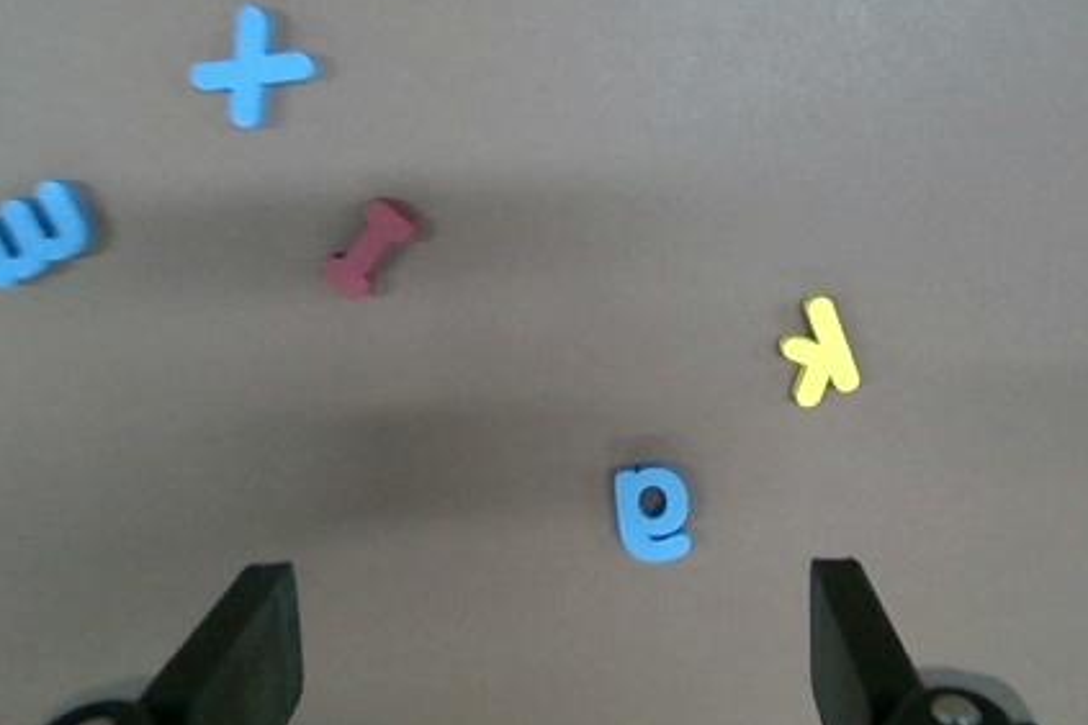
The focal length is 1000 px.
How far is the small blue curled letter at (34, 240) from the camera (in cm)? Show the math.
True span ≈ 2.3 cm
Opposite edges: (15, 202), (48, 266)
Apparent span = √((48 − 15)² + (266 − 202)²) = 72 px
Distance from the camera = focal length × true span ÷ apparent span = 1000 × 2.3 ÷ 72 = 31.9 cm
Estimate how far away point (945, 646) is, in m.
0.345
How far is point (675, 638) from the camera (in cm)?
34.4
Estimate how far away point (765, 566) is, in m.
0.341
